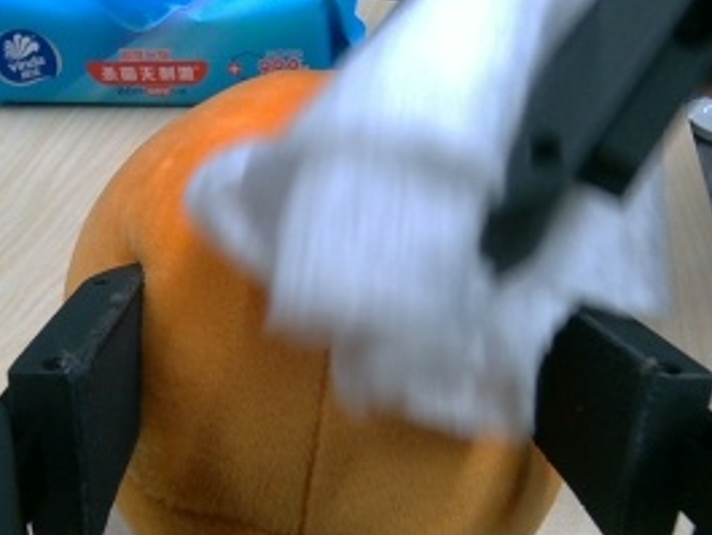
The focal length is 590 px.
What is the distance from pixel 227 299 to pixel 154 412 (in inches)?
0.80

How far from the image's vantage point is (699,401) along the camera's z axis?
67 millimetres

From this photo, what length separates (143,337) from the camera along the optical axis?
0.267 feet

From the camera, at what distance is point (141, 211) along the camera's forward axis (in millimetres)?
86

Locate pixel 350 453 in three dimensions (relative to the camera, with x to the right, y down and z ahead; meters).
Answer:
(-0.001, 0.024, 0.078)

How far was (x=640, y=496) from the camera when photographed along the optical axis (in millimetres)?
70

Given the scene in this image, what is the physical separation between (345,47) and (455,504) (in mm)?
264

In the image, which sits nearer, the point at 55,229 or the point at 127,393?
the point at 127,393

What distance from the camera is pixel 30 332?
8.01 inches

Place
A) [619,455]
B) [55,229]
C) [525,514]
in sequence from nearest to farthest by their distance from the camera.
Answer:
[619,455], [525,514], [55,229]

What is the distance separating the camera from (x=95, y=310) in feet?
0.234

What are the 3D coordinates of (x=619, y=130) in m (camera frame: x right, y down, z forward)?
(0.029, -0.016, 0.070)

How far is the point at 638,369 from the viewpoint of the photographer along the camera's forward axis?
0.068m

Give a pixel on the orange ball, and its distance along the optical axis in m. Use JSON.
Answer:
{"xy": [299, 436], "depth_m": 0.077}

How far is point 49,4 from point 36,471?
273 millimetres

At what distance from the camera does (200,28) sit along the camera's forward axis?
0.272 meters

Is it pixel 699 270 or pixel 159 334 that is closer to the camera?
pixel 159 334

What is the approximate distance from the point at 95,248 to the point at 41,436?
4.2 centimetres
